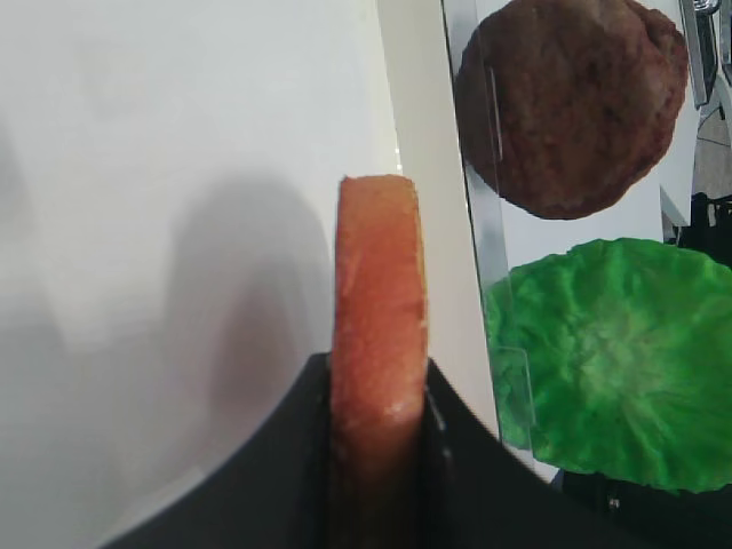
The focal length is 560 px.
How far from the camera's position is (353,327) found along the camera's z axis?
8.9 centimetres

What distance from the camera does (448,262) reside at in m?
0.231

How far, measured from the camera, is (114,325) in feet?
0.454

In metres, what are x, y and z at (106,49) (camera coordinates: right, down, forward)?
(-0.063, -0.048, 0.136)

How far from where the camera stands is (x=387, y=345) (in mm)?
87

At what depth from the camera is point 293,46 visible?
0.181 metres

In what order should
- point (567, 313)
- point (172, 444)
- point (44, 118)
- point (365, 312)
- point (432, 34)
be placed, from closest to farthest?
point (365, 312) < point (44, 118) < point (172, 444) < point (432, 34) < point (567, 313)

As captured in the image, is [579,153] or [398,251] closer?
[398,251]

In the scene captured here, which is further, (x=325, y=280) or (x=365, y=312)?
(x=325, y=280)

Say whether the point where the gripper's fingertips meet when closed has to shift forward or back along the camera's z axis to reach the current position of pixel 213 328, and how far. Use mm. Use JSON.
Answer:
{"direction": "forward", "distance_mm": 39}

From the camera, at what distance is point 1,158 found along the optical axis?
12.0cm

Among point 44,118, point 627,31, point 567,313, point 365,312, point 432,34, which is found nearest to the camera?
point 365,312

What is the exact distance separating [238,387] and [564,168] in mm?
144

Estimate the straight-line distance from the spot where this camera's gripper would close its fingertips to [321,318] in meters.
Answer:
0.073

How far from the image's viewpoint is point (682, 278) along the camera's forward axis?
229 millimetres

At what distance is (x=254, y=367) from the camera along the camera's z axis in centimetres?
17.1

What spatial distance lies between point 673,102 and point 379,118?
10.0 centimetres

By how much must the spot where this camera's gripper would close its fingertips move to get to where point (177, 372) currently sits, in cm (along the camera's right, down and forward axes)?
(-5.2, 0.5, 3.0)

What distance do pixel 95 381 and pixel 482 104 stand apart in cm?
17.0

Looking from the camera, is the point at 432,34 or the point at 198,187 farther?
the point at 432,34

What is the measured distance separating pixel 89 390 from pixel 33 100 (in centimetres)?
6.8

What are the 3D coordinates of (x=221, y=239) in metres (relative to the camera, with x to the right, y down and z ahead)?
(-0.042, -0.003, 0.162)

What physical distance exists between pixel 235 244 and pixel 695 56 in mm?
1113

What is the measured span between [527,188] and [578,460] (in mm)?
145

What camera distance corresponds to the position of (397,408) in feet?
0.281

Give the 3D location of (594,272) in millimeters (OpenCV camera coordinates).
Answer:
(100, 10, 247)

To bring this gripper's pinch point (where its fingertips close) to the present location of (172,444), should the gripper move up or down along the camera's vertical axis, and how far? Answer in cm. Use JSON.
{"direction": "down", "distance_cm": 2.4}
